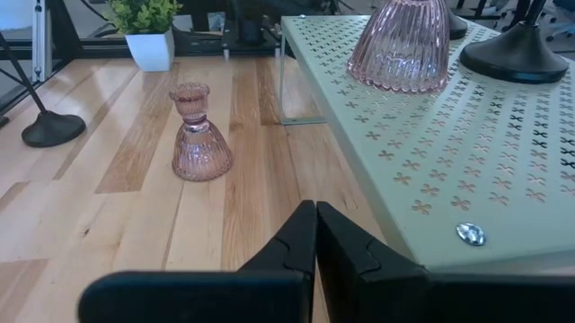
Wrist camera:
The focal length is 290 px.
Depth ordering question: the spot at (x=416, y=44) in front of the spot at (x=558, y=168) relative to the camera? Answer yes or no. No.
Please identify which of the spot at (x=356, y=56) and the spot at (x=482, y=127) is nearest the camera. spot at (x=482, y=127)
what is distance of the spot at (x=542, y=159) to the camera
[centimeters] 13.2
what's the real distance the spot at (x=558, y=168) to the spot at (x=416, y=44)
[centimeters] 9.9
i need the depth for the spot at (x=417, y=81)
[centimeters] 18.3
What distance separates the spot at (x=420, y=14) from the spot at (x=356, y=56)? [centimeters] 4.5
